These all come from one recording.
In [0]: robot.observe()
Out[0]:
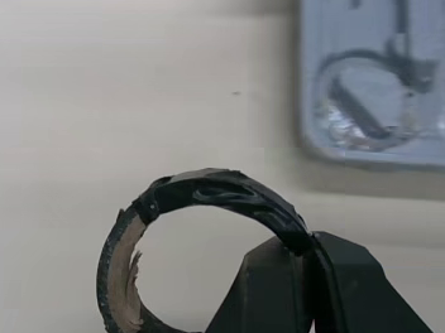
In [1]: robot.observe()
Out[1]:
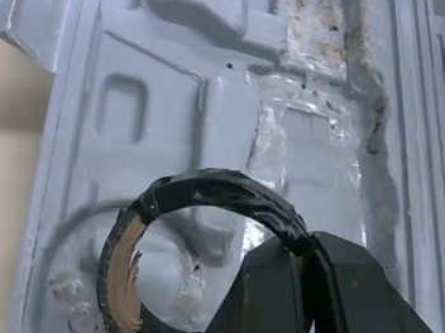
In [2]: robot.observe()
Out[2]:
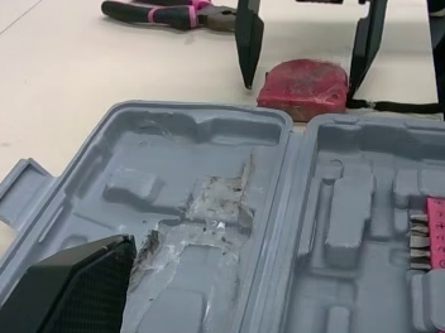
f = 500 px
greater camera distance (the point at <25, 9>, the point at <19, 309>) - The point at <25, 9>
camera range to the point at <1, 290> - 22.8 centimeters
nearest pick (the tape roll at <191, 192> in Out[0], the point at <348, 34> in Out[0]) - The tape roll at <191, 192> in Out[0]
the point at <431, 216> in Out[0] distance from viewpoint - 19.3 centimeters
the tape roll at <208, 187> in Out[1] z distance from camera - 8.6 centimeters
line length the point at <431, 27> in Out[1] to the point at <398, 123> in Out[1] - 5.0 centimeters
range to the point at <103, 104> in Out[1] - 15.6 centimeters
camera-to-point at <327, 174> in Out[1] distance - 17.8 centimeters
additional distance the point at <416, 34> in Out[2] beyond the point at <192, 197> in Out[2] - 14.6 centimeters
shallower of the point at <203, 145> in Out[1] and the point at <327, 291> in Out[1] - The point at <327, 291> in Out[1]
